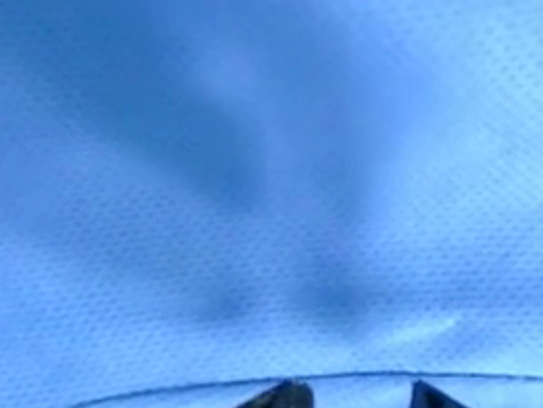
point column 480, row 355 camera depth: 5.4 in
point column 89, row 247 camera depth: 5.6 in
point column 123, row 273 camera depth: 5.6 in
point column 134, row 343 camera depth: 5.7 in
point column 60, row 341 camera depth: 5.8 in
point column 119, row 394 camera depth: 5.8 in
